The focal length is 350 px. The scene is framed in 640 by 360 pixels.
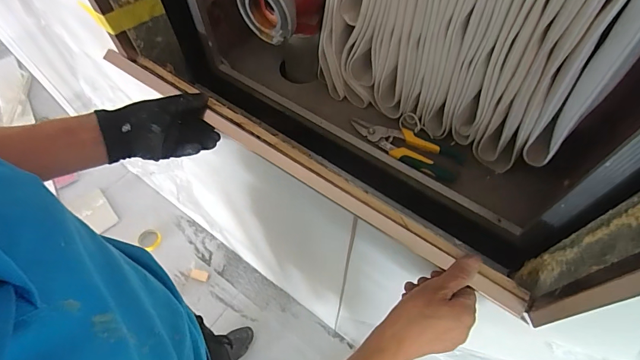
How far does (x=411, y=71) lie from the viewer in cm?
55.6

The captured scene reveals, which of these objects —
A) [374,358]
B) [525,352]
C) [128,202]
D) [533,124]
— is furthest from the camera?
[128,202]

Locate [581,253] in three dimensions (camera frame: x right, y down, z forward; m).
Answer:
(0.245, 0.069, 0.327)

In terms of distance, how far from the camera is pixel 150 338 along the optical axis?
29.5 cm

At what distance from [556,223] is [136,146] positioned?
0.537 metres

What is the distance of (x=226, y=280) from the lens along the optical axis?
4.545 ft

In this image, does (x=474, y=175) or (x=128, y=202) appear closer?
(x=474, y=175)

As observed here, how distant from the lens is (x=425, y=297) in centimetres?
35.8

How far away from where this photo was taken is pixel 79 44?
2.144 ft

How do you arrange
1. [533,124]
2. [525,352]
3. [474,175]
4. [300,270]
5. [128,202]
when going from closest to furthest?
1. [525,352]
2. [533,124]
3. [474,175]
4. [300,270]
5. [128,202]

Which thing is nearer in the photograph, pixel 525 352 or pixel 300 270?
pixel 525 352

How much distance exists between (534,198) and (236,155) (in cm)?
46.1

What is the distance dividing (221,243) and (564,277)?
4.340 feet

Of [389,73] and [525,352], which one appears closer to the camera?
[525,352]

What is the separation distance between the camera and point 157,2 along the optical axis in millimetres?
554

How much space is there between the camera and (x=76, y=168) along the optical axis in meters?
0.425

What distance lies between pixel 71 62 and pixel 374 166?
2.265ft

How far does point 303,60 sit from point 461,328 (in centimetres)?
54.6

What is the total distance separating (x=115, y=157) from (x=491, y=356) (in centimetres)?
58.5

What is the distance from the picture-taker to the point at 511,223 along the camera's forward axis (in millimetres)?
494

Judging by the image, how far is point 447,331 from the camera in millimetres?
347

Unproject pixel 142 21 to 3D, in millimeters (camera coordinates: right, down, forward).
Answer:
(-277, -247, 547)

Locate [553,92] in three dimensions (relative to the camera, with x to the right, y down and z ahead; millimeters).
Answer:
(302, -114, 454)
